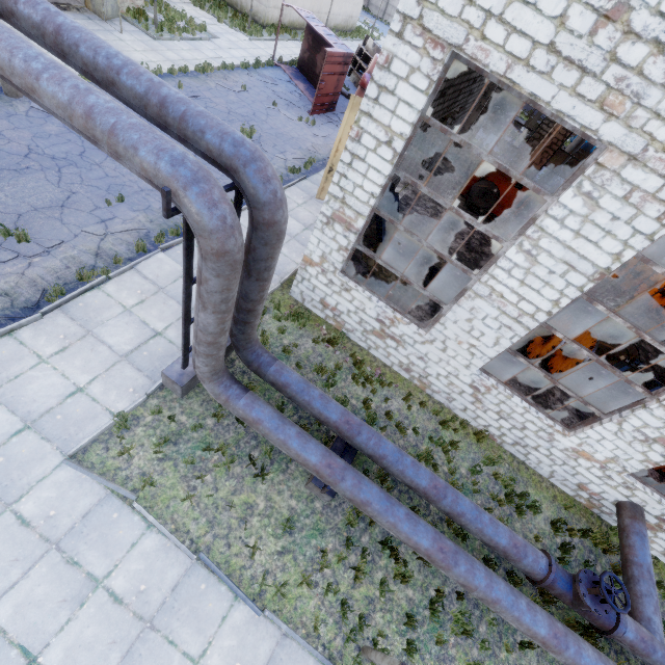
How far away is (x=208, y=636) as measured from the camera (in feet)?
18.0

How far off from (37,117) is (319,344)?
12.3 meters

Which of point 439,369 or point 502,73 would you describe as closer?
point 502,73

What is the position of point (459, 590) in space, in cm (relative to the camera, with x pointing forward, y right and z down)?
(723, 277, 561)

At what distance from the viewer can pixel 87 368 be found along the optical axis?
7.20m

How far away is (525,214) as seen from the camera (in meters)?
18.3

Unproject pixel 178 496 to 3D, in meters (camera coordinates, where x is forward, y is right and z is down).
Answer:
(6.44, -2.99, 3.17)

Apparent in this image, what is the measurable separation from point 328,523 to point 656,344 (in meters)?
7.50

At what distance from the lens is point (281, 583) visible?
20.4 feet

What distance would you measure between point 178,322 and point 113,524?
455 cm

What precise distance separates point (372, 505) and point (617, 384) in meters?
9.88

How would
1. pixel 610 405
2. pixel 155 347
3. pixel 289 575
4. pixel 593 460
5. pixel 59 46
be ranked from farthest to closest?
1. pixel 610 405
2. pixel 593 460
3. pixel 155 347
4. pixel 289 575
5. pixel 59 46

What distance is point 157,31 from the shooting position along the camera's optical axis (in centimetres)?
1836

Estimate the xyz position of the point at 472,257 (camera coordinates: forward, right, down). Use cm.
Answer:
(1546, 650, -350)

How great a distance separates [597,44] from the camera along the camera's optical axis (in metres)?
4.56

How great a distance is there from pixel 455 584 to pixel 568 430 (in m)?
4.77

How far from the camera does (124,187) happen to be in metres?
10.7

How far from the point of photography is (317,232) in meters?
8.62

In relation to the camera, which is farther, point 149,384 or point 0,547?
point 149,384

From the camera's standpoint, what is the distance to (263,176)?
4.49 metres

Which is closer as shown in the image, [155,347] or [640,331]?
[640,331]

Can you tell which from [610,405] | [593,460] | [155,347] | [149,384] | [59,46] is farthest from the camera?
[610,405]

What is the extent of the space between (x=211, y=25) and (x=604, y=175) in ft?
90.6
